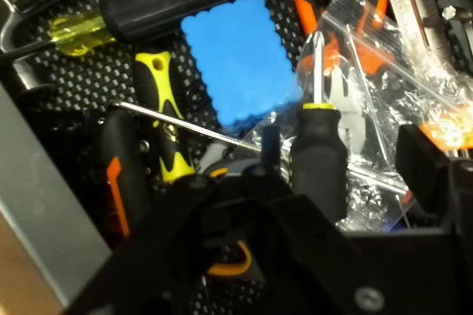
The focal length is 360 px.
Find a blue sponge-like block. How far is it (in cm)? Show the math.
Pixel: (238, 52)
Opposite edges: (219, 5), (264, 116)
Size in the image = √((264 - 219)² + (116 - 5)²) = 120 px
Physical size ≈ 6.5 cm
Depth = focal length × physical size / size in the image = 360 × 6.5 / 120 = 19.5 cm
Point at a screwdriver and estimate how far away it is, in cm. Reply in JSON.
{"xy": [139, 13], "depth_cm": 20.7}
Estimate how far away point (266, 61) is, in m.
0.198
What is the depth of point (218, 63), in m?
0.195
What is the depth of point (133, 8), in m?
0.207
